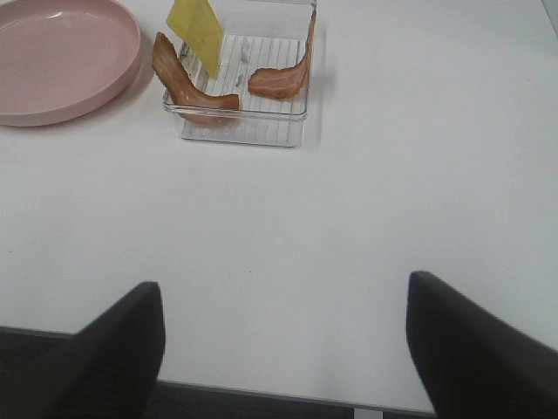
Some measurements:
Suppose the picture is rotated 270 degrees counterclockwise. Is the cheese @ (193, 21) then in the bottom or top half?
Top
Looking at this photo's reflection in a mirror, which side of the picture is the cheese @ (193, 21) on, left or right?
Right
